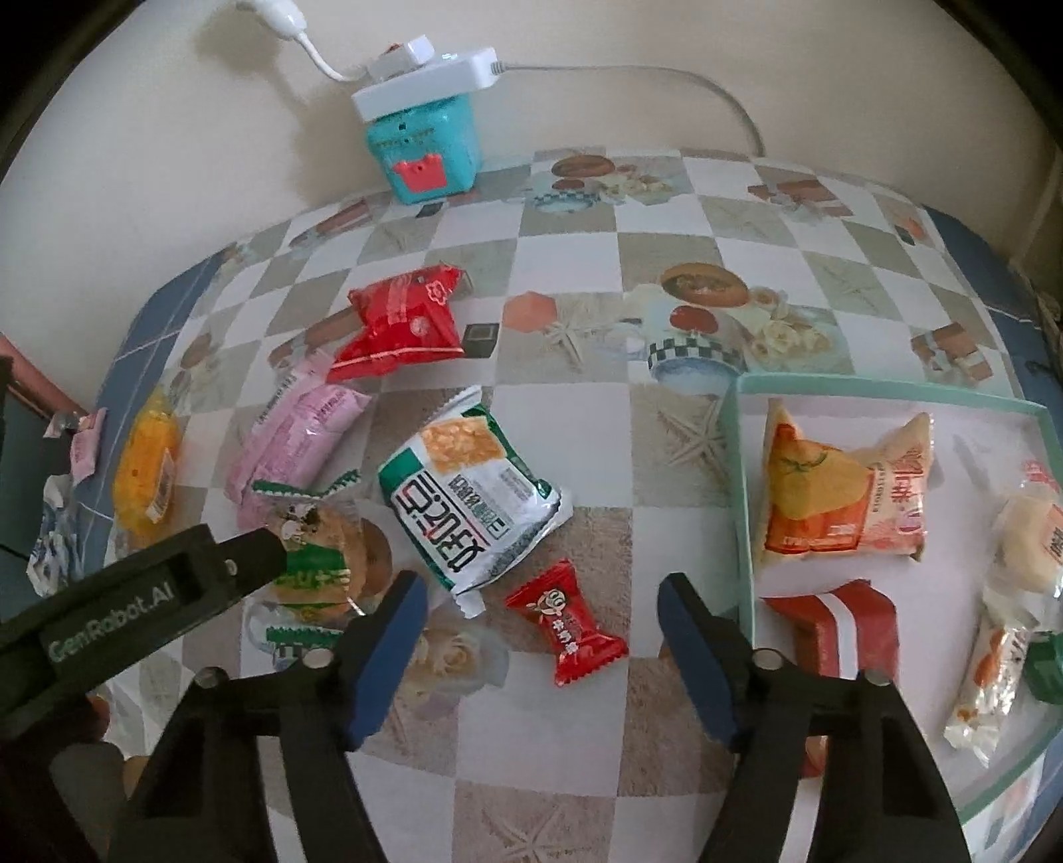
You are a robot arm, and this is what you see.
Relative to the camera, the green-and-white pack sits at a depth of 14.9 centimetres.
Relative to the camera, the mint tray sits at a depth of 13.2 centimetres.
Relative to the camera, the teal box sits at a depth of 23.6 centimetres.
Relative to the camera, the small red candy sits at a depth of 13.9 centimetres.
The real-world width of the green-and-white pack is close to 5.2 centimetres.
